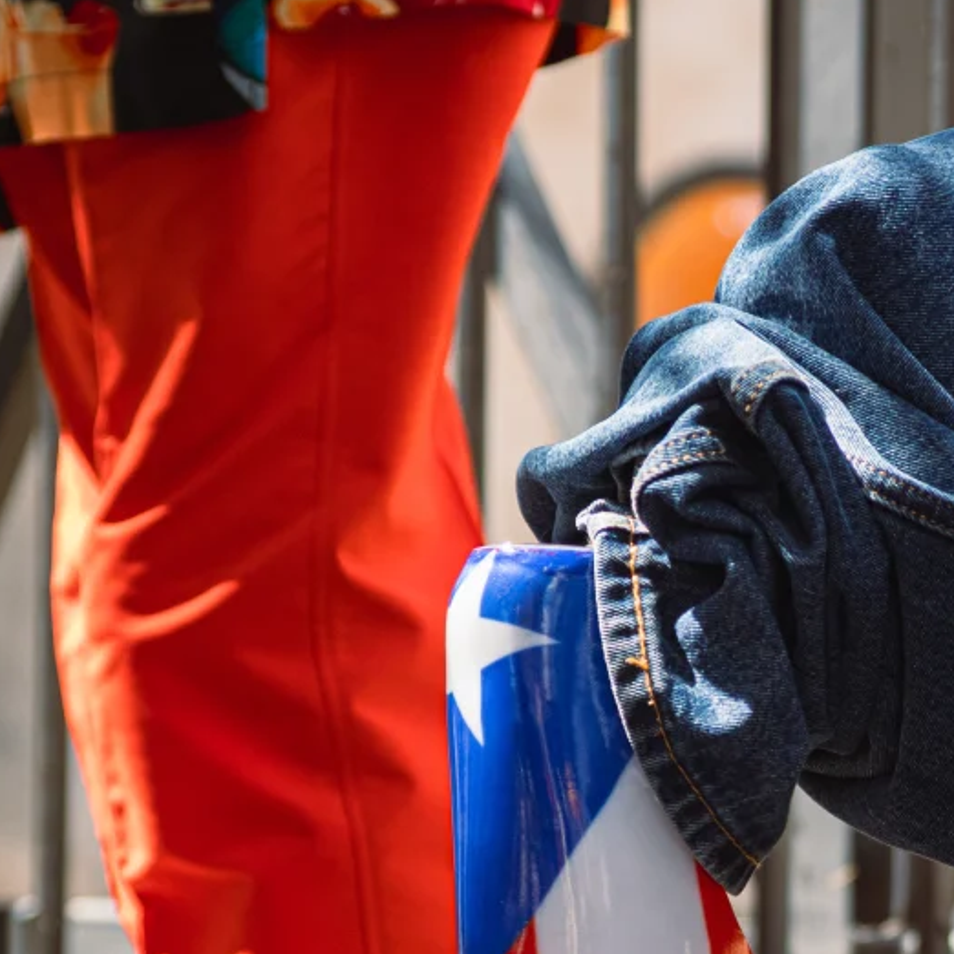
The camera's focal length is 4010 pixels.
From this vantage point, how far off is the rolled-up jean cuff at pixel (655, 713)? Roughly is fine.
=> Around 127 cm.
